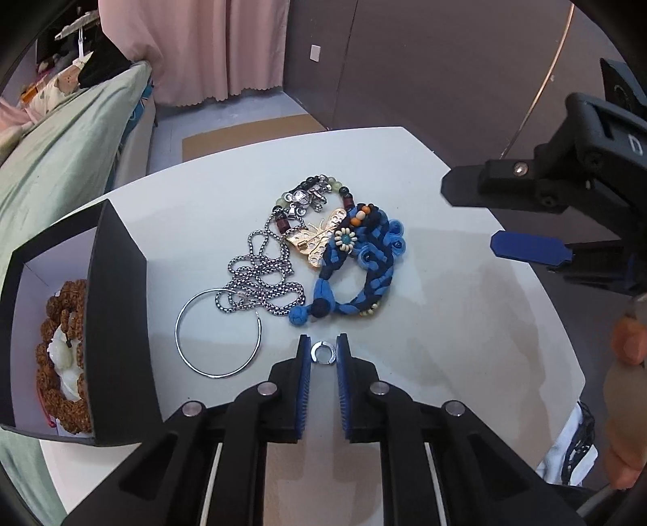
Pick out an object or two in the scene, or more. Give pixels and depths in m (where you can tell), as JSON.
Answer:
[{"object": "beaded bracelet", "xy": [311, 194]}, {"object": "thin silver hoop", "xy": [218, 331]}, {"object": "silver chain", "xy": [259, 279]}, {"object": "white counter", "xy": [465, 323], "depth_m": 0.145}, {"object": "black box", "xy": [117, 323], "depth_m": 0.084}, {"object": "small silver ring", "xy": [322, 351]}]

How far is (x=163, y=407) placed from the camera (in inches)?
3.85

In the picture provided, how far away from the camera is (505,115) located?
353 millimetres

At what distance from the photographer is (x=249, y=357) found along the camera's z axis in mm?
121

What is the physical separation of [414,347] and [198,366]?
12.0 cm

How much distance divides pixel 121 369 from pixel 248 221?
4.85 inches

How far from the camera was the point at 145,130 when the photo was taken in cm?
69.6

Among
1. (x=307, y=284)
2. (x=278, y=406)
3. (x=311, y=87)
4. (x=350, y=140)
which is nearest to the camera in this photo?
(x=278, y=406)

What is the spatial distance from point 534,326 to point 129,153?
906 mm

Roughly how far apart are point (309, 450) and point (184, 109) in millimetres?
1775

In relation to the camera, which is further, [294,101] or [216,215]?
[294,101]

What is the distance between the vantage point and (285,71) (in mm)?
1178

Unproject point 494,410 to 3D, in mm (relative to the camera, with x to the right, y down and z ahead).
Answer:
(110, 86, 115)

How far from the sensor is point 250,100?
1206 millimetres

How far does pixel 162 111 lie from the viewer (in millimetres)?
1029

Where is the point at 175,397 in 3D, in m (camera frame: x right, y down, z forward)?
(-0.078, 0.063, 0.103)

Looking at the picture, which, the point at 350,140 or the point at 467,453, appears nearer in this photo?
the point at 467,453

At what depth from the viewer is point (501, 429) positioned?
0.108 metres
